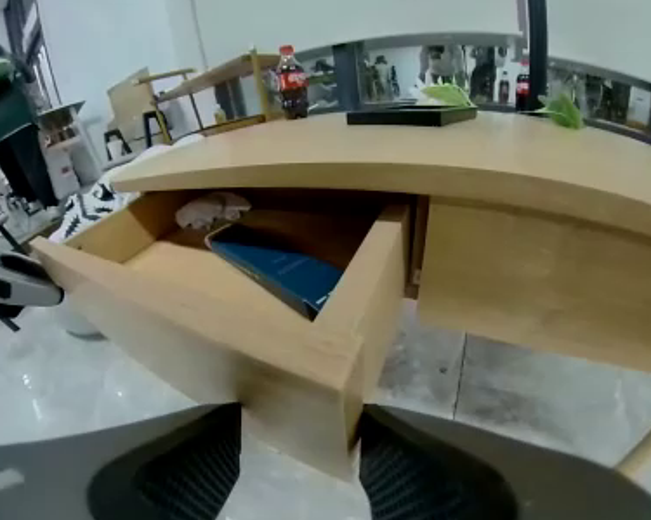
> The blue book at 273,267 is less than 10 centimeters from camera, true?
No
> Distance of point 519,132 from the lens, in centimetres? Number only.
20.8
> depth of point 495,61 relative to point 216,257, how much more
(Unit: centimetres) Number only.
74.2
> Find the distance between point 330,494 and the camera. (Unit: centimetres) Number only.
33.3
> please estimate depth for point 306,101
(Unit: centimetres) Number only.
53.3
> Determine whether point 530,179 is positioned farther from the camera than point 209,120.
No
